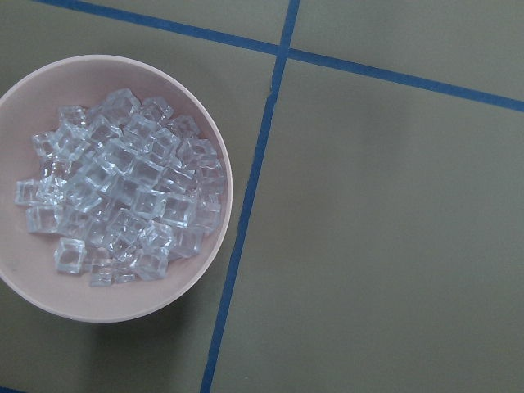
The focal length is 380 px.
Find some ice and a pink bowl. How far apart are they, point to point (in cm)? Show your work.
Ice: at (70, 254), depth ~ 33.6 cm
Pink bowl: at (80, 79), depth ~ 30.8 cm
Difference across the image ~ 14.8 cm
Depth difference = 33.6 - 30.8 = 2.8 cm
Straight-line distance = sqrt(difference across the image**2 + depth difference**2) = sqrt(14.8**2 + 2.8**2) = 15.1 cm
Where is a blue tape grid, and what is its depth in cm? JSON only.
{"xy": [281, 51], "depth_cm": 37.7}
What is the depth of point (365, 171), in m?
0.380
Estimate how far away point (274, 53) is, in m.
0.377
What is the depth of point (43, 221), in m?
0.335
